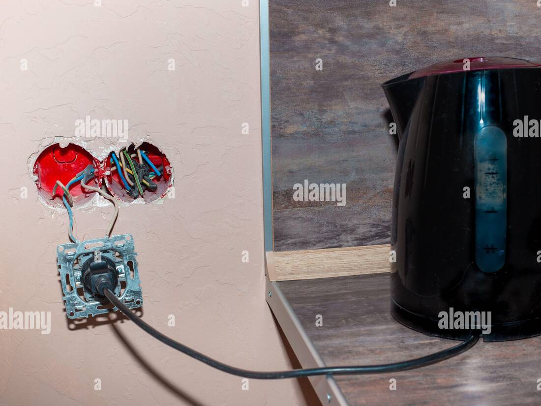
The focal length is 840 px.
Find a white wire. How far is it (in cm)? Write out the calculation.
Position in the image: (107, 198)
Opposite edges: (83, 178), (115, 223)
Apparent size = √((115 − 83)² + (223 − 178)²) = 55 px
Actual size ≈ 5.4 cm
Depth = focal length × actual size ÷ apparent size = 840 × 5.4 ÷ 55 = 82.5 cm
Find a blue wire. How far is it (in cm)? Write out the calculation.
Position in the image: (69, 206)
Opposite edges: (71, 239), (74, 177)
Apparent size = √((74 − 71)² + (239 − 177)²) = 62 px
Actual size ≈ 6.0 cm
Depth = focal length × actual size ÷ apparent size = 840 × 6.0 ÷ 62 = 81.3 cm
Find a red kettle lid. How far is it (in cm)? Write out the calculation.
Position in the image: (472, 65)
Opposite edges: (411, 73), (536, 64)
Apparent size = √((536 − 411)² + (73 − 64)²) = 125 px
Actual size ≈ 10.5 cm
Depth = focal length × actual size ÷ apparent size = 840 × 10.5 ÷ 125 = 70.6 cm
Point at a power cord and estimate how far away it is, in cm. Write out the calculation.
Position in the image: (364, 369)
Opposite edges: (95, 289), (466, 350)
Apparent size = √((466 − 95)² + (350 − 289)²) = 376 px
Actual size ≈ 29.8 cm
Depth = focal length × actual size ÷ apparent size = 840 × 29.8 ÷ 376 = 66.6 cm
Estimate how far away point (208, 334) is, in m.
0.862
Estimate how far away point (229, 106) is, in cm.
83.7
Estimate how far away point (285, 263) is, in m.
0.857
